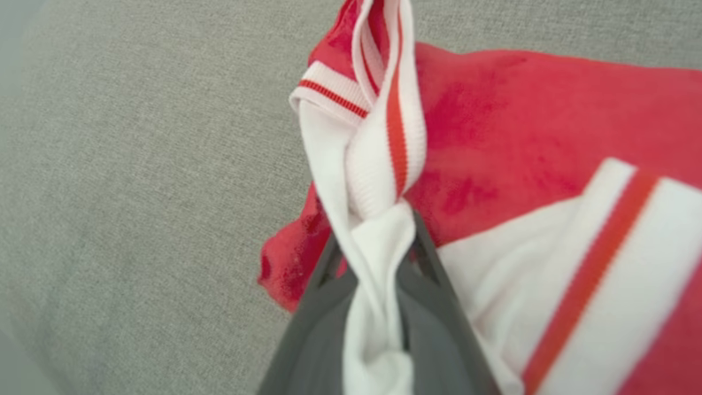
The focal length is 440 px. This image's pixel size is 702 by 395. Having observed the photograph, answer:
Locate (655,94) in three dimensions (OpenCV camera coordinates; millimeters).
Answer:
(108, -36, 150)

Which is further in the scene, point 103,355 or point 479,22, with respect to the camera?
point 103,355

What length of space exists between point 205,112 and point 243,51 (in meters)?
0.044

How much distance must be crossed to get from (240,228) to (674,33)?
20.8 centimetres

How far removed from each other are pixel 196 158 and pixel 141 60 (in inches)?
4.49

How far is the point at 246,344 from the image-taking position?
0.668ft

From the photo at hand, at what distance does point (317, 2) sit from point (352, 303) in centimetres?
22.3

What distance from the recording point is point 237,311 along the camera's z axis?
0.691ft

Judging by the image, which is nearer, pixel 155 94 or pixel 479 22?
pixel 479 22

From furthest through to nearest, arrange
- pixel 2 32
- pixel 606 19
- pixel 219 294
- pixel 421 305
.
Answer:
pixel 2 32 → pixel 219 294 → pixel 606 19 → pixel 421 305

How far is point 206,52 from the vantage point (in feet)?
0.927

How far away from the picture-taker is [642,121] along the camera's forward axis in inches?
5.68

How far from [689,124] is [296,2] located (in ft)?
0.699

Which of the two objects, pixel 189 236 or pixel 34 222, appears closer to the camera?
pixel 189 236

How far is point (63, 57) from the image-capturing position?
1.231 feet

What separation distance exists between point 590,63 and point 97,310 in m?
0.286

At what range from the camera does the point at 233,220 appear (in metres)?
0.227

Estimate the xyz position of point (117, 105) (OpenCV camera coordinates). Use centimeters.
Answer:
(-16.3, -6.4, 30.6)

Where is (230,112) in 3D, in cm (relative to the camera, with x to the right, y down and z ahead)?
(-6.9, -4.9, 25.3)

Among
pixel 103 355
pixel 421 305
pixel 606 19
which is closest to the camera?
pixel 421 305

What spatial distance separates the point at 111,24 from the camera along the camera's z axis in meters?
0.354

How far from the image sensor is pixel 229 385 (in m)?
0.204

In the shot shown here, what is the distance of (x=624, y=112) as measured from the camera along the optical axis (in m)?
0.148
